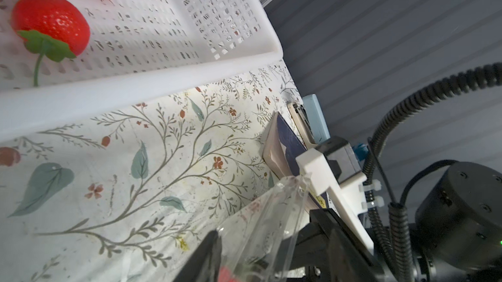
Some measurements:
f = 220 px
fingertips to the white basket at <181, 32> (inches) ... 11.4
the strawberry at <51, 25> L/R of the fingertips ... left
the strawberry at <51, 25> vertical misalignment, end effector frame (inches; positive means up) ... 2.9
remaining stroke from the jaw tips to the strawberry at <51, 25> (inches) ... 3.5
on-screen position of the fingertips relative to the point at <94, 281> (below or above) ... above
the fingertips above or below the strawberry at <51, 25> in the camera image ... below
